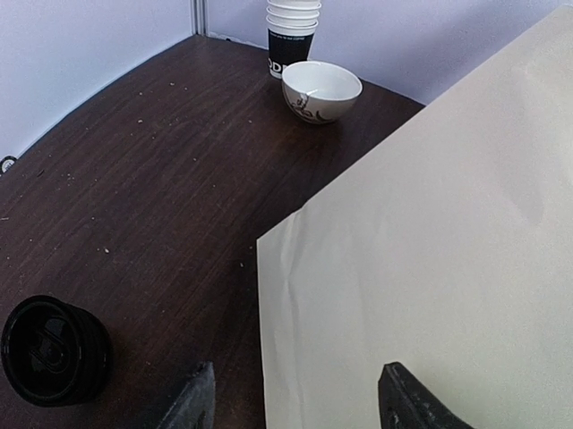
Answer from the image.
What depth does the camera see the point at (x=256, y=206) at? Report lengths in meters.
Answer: 0.338m
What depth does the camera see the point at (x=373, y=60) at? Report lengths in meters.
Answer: 0.555m
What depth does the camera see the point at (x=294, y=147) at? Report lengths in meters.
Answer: 0.400m
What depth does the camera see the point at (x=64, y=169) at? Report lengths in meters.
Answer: 0.338m
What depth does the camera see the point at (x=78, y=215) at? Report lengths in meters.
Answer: 0.300m
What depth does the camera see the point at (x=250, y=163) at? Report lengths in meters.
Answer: 0.374m
